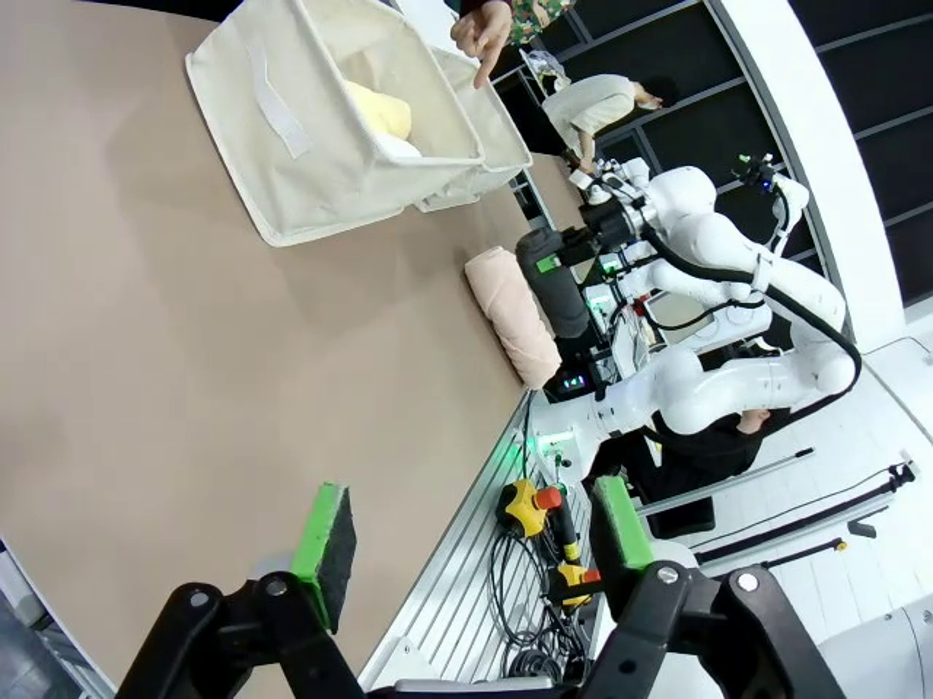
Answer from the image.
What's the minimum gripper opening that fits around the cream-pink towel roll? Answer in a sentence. I'd say 7.1 centimetres.
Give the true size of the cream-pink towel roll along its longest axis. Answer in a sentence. I make the cream-pink towel roll about 20.6 centimetres.
